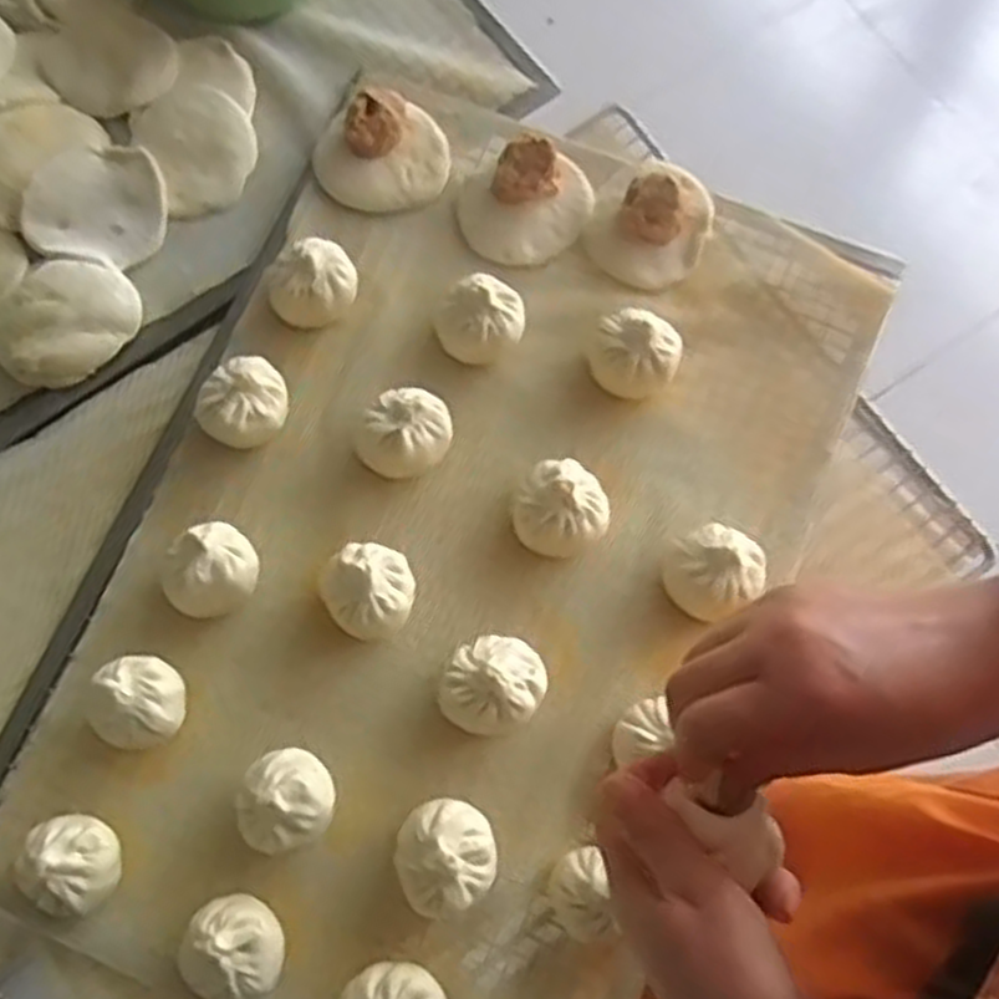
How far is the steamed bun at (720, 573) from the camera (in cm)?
57.4
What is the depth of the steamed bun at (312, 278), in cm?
63.1
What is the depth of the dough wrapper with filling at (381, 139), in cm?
66.0
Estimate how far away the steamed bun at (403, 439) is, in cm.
60.1
